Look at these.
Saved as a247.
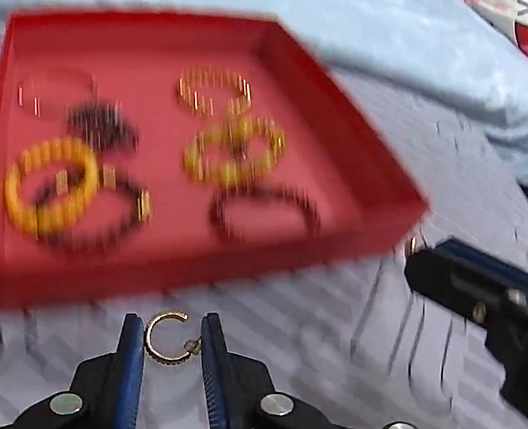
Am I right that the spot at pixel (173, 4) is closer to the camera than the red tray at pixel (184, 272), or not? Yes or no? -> no
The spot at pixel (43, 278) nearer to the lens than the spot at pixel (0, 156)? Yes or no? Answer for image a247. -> yes
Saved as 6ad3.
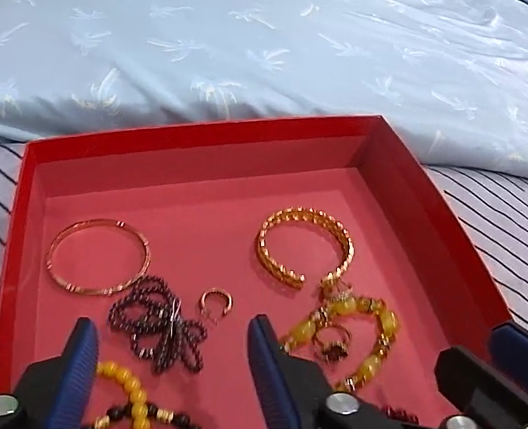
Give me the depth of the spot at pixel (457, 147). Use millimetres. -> The image puts the spot at pixel (457, 147) at a depth of 322mm.
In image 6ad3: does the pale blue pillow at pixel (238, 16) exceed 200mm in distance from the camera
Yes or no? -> yes
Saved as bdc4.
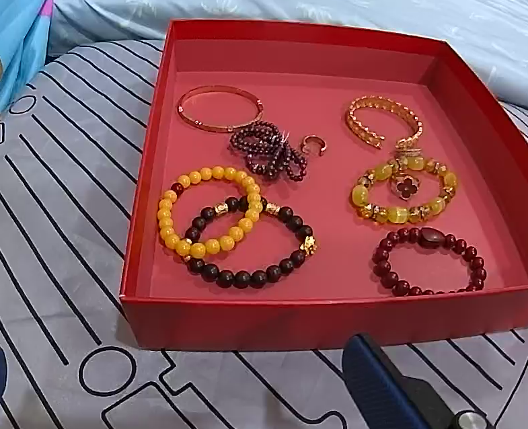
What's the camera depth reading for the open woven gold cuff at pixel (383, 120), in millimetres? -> The z-distance from the camera to the open woven gold cuff at pixel (383, 120) is 306mm.
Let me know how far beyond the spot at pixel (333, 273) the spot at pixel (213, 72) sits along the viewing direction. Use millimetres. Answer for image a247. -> Along the optical axis, the spot at pixel (213, 72) is offset behind the spot at pixel (333, 273) by 97mm.
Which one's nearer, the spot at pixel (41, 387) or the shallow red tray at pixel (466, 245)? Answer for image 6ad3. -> Comparing the spot at pixel (41, 387) and the shallow red tray at pixel (466, 245), the smaller distance from the camera belongs to the spot at pixel (41, 387).
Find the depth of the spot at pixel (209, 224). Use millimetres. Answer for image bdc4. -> The camera is separated from the spot at pixel (209, 224) by 225mm.
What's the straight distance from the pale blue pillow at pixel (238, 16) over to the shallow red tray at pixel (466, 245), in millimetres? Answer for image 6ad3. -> Measured in 3D, the distance from the pale blue pillow at pixel (238, 16) to the shallow red tray at pixel (466, 245) is 316mm.
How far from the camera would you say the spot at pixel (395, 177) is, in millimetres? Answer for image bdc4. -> The distance between the camera and the spot at pixel (395, 177) comes out to 265mm.
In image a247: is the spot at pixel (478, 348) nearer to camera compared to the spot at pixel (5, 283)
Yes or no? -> no
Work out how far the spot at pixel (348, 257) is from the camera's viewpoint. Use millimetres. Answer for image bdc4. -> The distance from the camera to the spot at pixel (348, 257) is 222mm.
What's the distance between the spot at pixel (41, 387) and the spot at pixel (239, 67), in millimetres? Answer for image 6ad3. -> The spot at pixel (41, 387) and the spot at pixel (239, 67) are 290mm apart.
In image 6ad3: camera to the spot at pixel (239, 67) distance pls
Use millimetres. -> The spot at pixel (239, 67) sits 319mm from the camera.
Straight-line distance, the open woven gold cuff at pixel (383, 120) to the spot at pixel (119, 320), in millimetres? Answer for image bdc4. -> The Euclidean distance from the open woven gold cuff at pixel (383, 120) to the spot at pixel (119, 320) measures 236mm.
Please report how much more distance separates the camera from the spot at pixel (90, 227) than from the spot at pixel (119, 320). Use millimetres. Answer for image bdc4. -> The extra depth of the spot at pixel (90, 227) over the spot at pixel (119, 320) is 32mm.
